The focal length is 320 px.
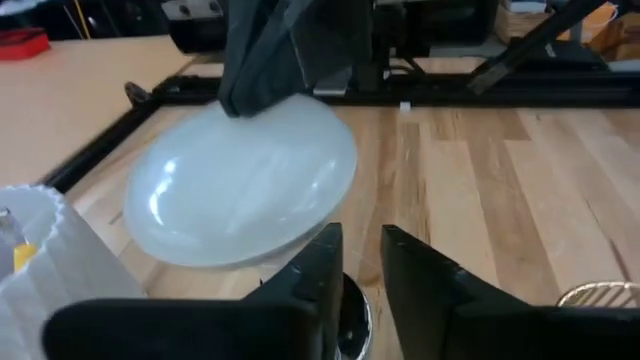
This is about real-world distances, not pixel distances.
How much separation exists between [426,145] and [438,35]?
0.239 m

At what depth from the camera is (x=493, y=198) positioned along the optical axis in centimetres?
32.4

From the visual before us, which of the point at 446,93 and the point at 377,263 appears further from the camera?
the point at 446,93

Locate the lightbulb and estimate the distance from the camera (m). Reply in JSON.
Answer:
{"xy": [241, 180], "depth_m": 0.127}

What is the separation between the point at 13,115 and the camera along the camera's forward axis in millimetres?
597

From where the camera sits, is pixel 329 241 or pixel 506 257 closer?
pixel 329 241

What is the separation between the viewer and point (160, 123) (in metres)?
0.508

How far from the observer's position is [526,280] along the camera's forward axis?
0.256 metres

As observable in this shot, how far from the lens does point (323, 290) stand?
63mm

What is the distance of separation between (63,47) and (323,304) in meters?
1.224

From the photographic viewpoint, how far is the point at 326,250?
0.270ft

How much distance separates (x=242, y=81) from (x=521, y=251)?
0.272m

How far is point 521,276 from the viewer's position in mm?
259

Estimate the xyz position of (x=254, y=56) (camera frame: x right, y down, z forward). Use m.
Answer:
(-0.025, -0.047, 0.120)

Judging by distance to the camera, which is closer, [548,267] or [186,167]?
[186,167]

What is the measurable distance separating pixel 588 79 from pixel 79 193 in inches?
26.99

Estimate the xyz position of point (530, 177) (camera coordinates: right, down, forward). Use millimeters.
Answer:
(220, -6, 341)

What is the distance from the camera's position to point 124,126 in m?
0.490
